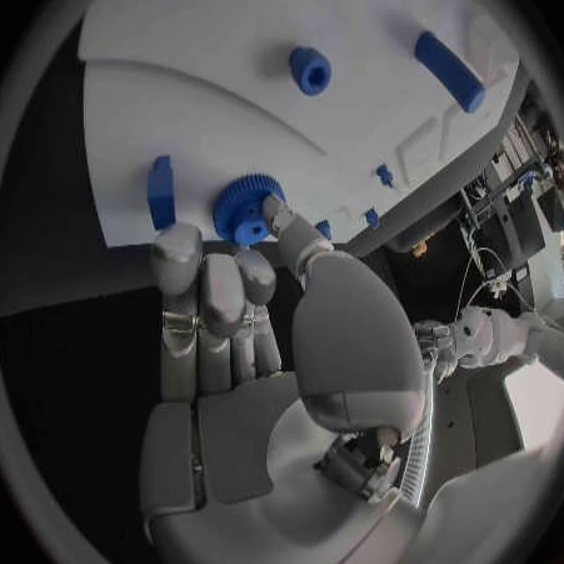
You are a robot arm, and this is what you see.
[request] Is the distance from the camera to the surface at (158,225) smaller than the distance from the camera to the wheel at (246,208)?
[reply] Yes.
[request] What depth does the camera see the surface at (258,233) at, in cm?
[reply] 14 cm from the camera.
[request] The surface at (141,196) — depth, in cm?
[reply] 8 cm, roughly.
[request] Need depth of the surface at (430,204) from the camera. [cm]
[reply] It's 39 cm away.
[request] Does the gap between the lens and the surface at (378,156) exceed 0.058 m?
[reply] Yes.
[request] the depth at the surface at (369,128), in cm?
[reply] 10 cm from the camera.
